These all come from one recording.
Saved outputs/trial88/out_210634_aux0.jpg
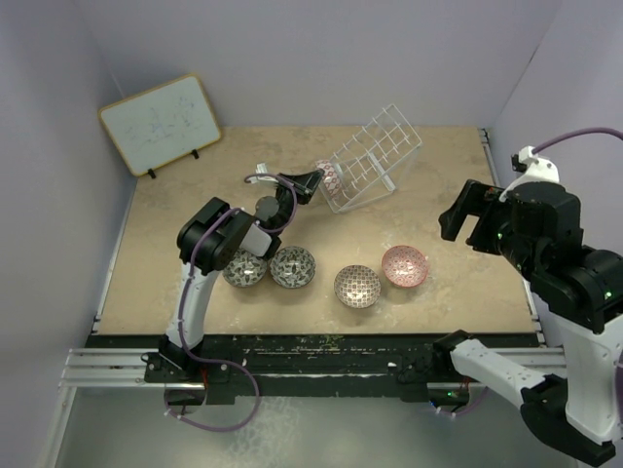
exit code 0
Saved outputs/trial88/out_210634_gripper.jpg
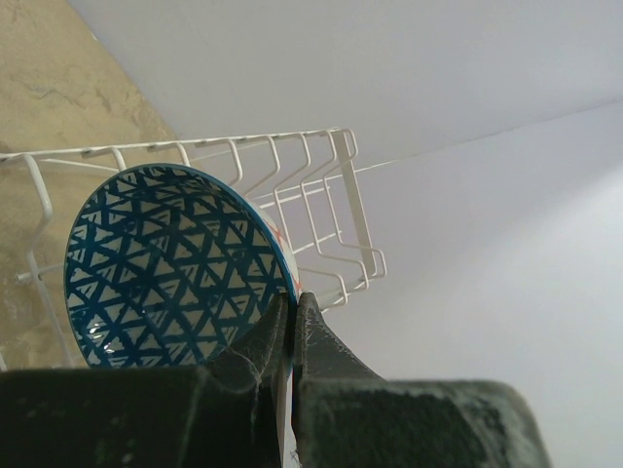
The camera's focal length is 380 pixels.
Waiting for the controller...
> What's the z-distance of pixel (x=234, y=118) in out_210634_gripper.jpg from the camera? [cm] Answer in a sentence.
Pixel (x=234, y=118) in out_210634_gripper.jpg appears at a camera distance of 53.4 cm.
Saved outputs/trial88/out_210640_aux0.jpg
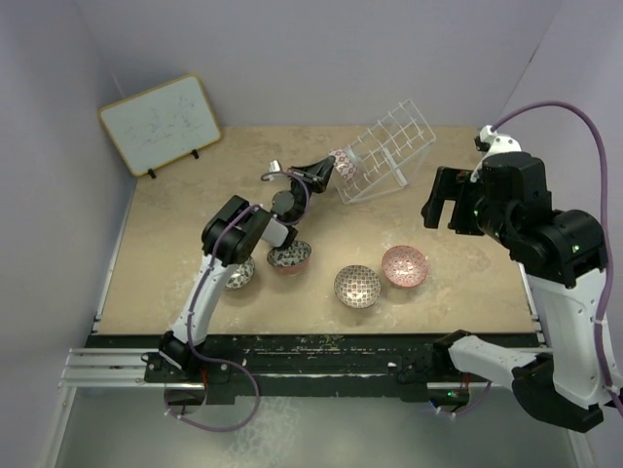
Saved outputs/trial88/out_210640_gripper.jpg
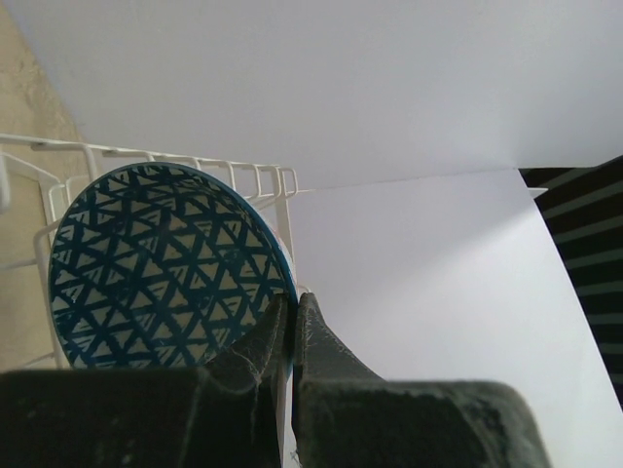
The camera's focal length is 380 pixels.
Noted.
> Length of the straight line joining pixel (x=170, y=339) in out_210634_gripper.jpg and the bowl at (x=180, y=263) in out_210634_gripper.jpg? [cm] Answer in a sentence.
As the crow flies, pixel (x=170, y=339) in out_210634_gripper.jpg to the bowl at (x=180, y=263) in out_210634_gripper.jpg is 3.7 cm.
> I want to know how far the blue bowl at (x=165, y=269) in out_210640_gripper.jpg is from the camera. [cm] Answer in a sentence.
The estimated depth of the blue bowl at (x=165, y=269) in out_210640_gripper.jpg from the camera is 17.9 cm.
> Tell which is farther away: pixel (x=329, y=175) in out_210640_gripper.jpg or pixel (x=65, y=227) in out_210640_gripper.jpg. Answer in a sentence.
As for pixel (x=329, y=175) in out_210640_gripper.jpg and pixel (x=65, y=227) in out_210640_gripper.jpg, the farther away is pixel (x=329, y=175) in out_210640_gripper.jpg.
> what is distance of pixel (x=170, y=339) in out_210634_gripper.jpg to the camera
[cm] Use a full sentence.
The distance from the camera to pixel (x=170, y=339) in out_210634_gripper.jpg comes out to 18.2 cm.
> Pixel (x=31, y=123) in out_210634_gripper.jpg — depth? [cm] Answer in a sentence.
Seen from the camera, pixel (x=31, y=123) in out_210634_gripper.jpg lies at a depth of 23.1 cm.
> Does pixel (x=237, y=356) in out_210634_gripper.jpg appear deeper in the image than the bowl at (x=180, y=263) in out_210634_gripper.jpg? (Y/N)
N
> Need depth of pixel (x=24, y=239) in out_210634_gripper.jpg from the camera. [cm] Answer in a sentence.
Seen from the camera, pixel (x=24, y=239) in out_210634_gripper.jpg lies at a depth of 20.2 cm.
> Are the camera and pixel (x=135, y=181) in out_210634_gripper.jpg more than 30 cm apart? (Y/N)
N
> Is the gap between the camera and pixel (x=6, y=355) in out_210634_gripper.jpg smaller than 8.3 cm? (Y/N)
N
